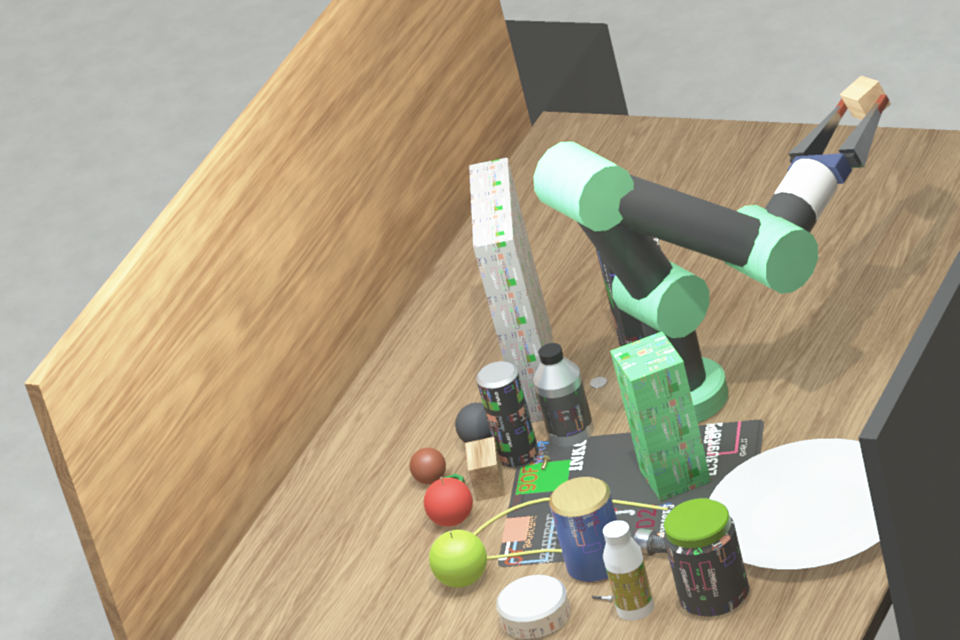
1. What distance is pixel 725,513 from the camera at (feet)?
14.8 feet
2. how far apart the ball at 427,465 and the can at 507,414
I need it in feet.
0.4 feet
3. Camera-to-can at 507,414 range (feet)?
15.8 feet
